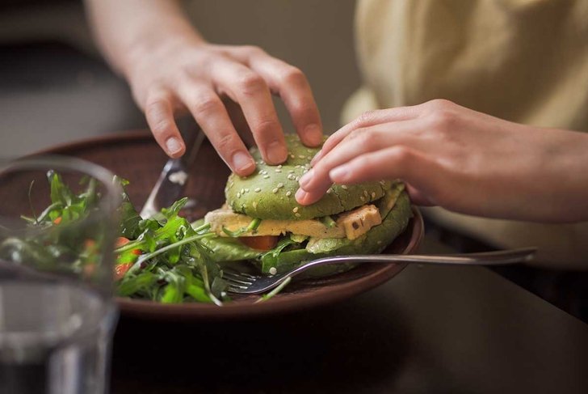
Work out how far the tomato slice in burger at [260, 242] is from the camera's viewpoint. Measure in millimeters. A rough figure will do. Approximately 668 mm.
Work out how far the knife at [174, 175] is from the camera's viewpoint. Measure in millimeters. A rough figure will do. Approximately 744 mm.
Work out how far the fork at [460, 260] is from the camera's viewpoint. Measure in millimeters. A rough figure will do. Approximately 592 mm.
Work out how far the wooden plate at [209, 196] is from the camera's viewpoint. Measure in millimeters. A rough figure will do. Approximately 755 mm.
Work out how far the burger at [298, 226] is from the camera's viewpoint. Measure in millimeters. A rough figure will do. Approximately 656 mm.
